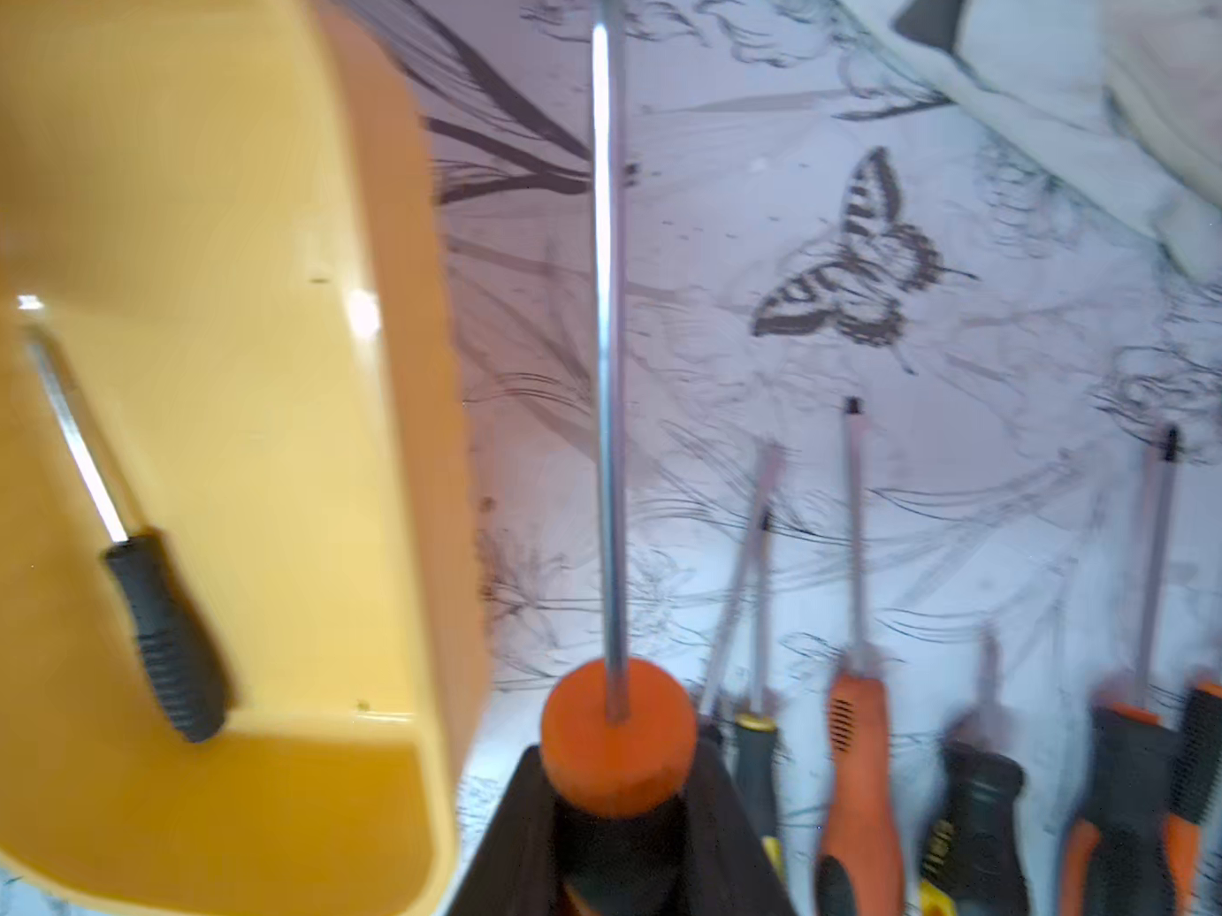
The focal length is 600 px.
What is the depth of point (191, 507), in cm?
20.7
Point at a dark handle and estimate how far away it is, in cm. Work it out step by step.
Pixel: (187, 681)
Edge pixels: (130, 537), (210, 738)
Size in pixels = sqrt((210 - 130)**2 + (738 - 537)**2) = 216 px
Actual size ~ 7.4 cm
Depth = focal length * actual size / size in pixels = 600 * 7.4 / 216 = 20.6 cm
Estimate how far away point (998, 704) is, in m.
0.23
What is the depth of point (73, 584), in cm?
21.0
